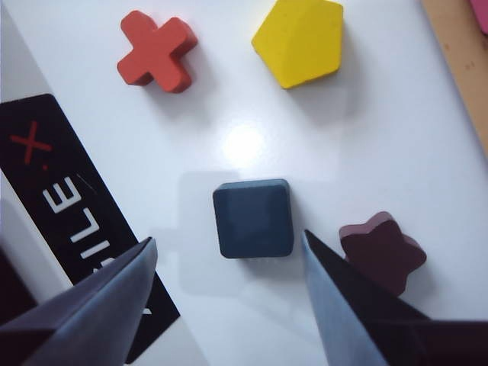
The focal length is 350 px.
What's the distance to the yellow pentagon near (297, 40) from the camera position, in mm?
136 mm.
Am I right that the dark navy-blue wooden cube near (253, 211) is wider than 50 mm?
No.
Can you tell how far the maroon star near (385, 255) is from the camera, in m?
0.147 m.
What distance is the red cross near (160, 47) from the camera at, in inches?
5.8 in.
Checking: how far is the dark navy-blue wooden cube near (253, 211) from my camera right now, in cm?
15.4 cm.
